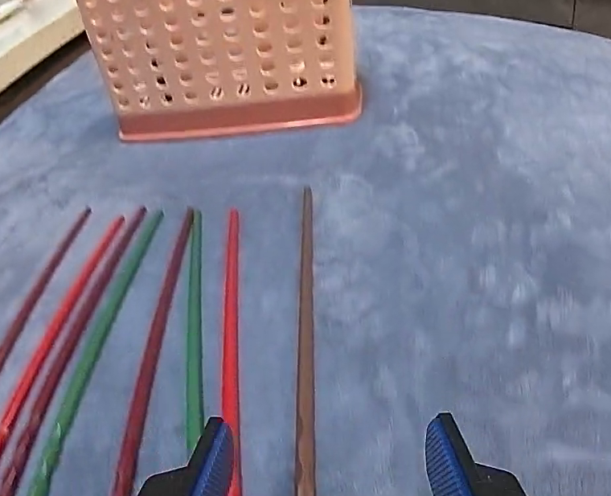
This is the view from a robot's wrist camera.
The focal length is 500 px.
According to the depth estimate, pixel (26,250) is 288 millimeters from the camera.
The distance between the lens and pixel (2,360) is 226 millimeters.
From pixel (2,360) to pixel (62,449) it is 73 millimeters.
